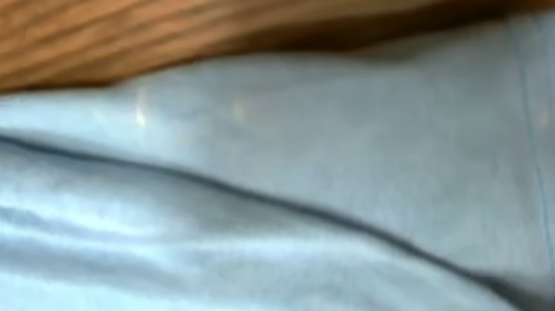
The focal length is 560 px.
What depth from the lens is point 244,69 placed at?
172 mm

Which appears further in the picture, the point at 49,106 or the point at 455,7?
the point at 49,106

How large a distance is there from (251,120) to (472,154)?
0.070 meters

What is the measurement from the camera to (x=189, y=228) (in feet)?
0.698

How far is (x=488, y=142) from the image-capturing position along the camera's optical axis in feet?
0.576

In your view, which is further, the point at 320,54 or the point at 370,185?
the point at 370,185

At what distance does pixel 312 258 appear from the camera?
0.698 ft

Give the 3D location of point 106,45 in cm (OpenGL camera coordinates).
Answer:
(-5.4, 3.5, -17.3)

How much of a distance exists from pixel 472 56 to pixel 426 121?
0.96 inches

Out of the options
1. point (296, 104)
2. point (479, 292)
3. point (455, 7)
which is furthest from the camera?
point (479, 292)

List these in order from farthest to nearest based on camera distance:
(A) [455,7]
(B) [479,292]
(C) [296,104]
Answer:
(B) [479,292] > (C) [296,104] > (A) [455,7]

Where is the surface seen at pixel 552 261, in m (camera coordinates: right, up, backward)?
(0.093, -0.036, -0.197)

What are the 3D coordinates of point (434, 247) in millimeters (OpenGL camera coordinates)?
(55, -32, -202)

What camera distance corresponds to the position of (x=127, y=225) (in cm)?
21.6

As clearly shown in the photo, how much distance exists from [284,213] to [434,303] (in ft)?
0.220

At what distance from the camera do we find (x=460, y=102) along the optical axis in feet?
0.555

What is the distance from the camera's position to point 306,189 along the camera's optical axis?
0.641 feet

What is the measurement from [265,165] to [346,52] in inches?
1.93

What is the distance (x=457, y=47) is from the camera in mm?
160

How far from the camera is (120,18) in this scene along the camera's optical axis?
0.167 metres

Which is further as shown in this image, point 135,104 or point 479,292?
point 479,292

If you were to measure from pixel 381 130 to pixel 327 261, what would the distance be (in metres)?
0.061
